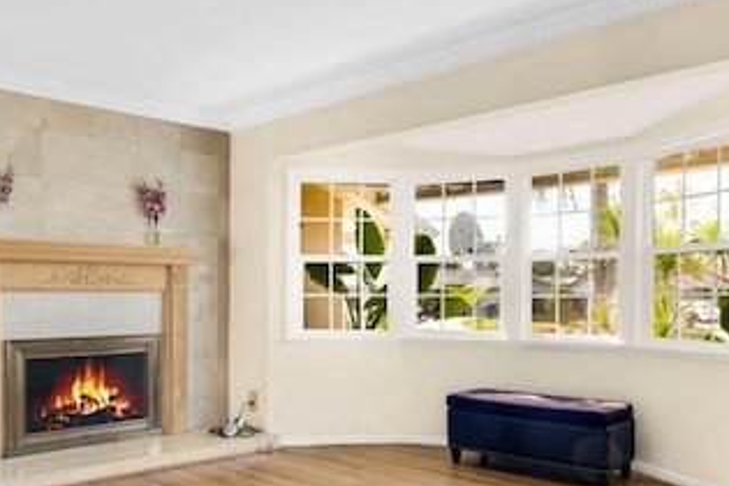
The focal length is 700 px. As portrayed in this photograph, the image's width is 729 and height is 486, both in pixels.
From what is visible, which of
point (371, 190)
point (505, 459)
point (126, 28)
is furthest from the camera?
point (371, 190)

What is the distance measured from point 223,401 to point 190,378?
37 cm

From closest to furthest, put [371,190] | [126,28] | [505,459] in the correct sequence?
[126,28], [505,459], [371,190]

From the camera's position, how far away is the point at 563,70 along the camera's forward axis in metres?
3.77

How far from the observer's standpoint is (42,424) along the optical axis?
16.0 feet

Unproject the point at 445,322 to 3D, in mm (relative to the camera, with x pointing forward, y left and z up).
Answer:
(5636, -667, -662)

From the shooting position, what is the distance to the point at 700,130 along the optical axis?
4.30 meters

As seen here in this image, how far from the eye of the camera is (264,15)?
12.7 feet

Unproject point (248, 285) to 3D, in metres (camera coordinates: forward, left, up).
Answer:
(5.71, 0.93, -0.36)

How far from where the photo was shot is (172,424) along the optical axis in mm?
5435

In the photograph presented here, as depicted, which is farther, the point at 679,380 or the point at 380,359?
the point at 380,359

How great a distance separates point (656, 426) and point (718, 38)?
254 centimetres

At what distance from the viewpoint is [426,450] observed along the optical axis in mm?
5368

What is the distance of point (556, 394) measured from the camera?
5.07m

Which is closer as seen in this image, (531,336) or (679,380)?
(679,380)

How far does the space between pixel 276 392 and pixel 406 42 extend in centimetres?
286

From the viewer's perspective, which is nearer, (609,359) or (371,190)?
(609,359)

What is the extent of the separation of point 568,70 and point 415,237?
7.43 ft

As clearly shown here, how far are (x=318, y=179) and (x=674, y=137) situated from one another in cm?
269

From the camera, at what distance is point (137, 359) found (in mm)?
5370

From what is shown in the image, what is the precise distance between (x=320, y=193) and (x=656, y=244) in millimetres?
2630

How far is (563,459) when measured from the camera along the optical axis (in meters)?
4.38

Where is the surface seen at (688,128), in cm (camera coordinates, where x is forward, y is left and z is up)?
(440, -204, 71)
